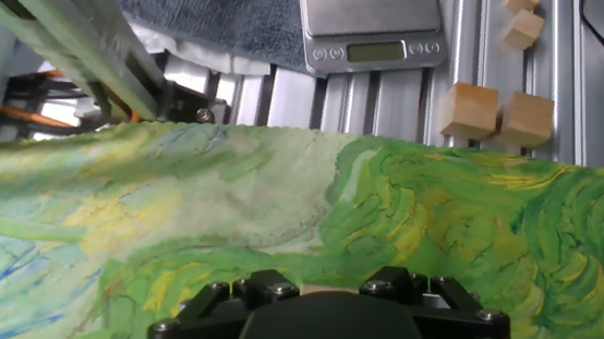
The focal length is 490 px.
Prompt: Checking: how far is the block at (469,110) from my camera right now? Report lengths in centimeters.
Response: 34.7 centimeters

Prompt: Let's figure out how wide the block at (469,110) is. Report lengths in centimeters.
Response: 3.8 centimeters

